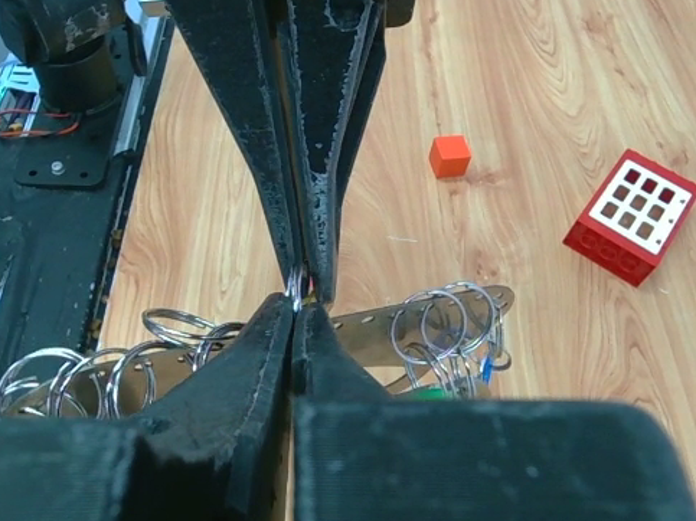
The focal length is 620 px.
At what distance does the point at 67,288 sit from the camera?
1.418ft

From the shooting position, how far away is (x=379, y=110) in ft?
1.816

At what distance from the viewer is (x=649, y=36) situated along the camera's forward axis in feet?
2.103

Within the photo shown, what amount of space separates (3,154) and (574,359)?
466 millimetres

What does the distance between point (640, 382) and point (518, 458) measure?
0.450 m

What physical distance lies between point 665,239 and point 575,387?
132mm

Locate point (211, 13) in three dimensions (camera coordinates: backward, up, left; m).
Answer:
(-0.116, 0.048, 0.026)

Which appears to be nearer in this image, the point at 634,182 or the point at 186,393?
the point at 186,393

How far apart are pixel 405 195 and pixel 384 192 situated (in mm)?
18

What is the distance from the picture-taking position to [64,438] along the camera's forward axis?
1.34 inches

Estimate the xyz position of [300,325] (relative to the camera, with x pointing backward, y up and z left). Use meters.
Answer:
(-0.122, -0.013, 0.009)

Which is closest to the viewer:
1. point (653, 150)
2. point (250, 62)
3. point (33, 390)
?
point (250, 62)

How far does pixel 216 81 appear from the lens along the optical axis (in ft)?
0.414

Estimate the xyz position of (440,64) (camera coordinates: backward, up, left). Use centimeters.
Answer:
(-59.2, 19.0, -8.8)

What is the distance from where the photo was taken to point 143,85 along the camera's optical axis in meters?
0.544

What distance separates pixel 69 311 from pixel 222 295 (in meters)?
0.106

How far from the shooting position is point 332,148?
13.8cm

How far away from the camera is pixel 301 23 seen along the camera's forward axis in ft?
0.387

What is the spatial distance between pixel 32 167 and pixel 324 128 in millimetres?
425

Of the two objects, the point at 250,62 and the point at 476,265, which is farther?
the point at 476,265

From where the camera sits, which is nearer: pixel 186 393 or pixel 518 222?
pixel 186 393

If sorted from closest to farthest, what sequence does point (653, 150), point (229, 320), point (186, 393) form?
point (186, 393)
point (229, 320)
point (653, 150)

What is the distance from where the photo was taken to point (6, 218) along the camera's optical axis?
0.455 metres
